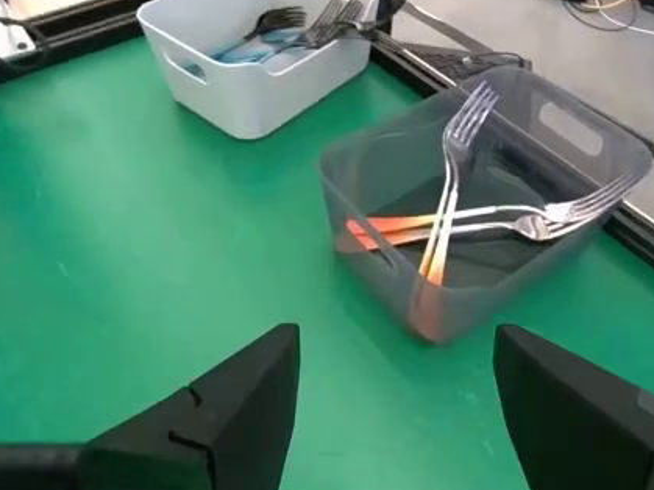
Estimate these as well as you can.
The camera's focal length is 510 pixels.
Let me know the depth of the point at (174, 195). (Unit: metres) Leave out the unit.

0.427

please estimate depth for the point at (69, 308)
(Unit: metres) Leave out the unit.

0.361

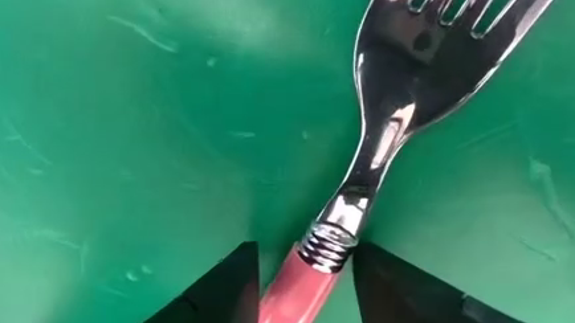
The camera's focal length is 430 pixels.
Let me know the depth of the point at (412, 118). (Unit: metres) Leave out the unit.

0.084

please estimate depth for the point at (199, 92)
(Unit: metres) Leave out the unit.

0.088

